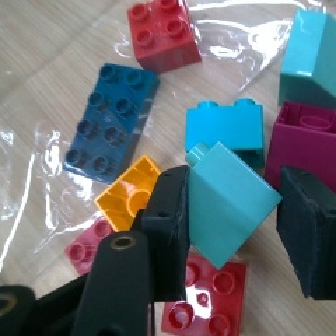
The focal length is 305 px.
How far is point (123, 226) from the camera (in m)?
0.133
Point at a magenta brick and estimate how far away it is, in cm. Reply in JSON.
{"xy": [313, 143], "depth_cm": 11.6}
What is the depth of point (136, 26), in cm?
15.6
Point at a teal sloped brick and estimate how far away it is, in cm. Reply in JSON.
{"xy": [230, 203], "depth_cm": 9.4}
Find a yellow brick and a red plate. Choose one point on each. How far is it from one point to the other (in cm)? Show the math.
Yellow brick: at (125, 193), depth ≈ 13.8 cm
Red plate: at (203, 305), depth ≈ 11.9 cm
Difference in the image plane ≈ 5.6 cm
Depth difference = 13.8 - 11.9 = 1.9 cm
Straight-line distance = √(difference in the image plane² + depth difference²) = √(5.6² + 1.9²) = 5.9 cm
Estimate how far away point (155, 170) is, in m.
0.133
